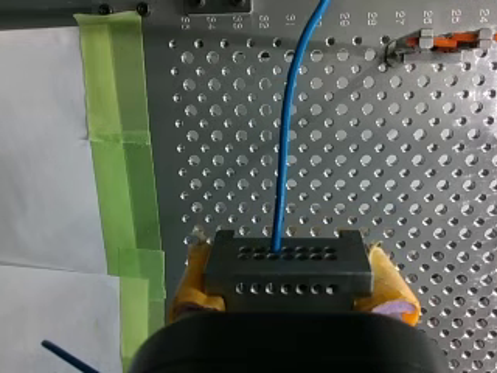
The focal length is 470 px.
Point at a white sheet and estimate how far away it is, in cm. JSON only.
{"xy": [22, 196], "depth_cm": 40.5}
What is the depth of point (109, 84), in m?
0.373
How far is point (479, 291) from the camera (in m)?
0.393
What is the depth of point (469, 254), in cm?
38.5
